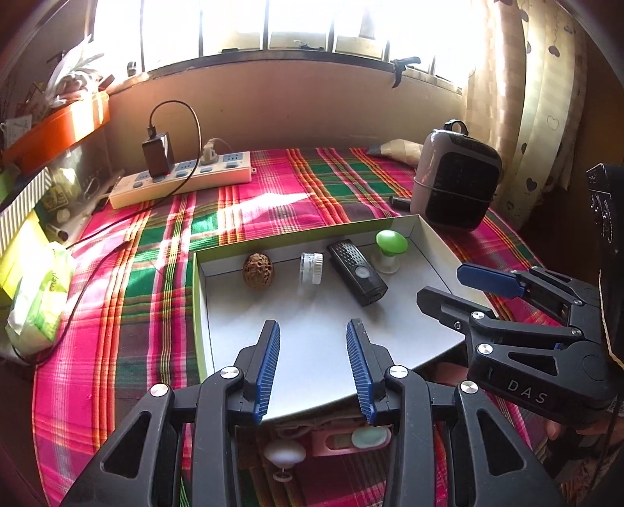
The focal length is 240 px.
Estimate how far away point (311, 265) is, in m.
0.202
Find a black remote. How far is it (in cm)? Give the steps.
Pixel: (358, 275)
Opposite edges: (335, 242), (377, 300)
Size in pixels = sqrt((377 - 335)**2 + (300 - 242)**2) = 72 px
Real size ~ 6.6 cm
Depth = focal length * real size / size in pixels = 240 * 6.6 / 72 = 22.0 cm
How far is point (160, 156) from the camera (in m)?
0.288
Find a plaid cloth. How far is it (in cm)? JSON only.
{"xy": [128, 338], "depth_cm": 16.4}
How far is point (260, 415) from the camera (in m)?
0.068
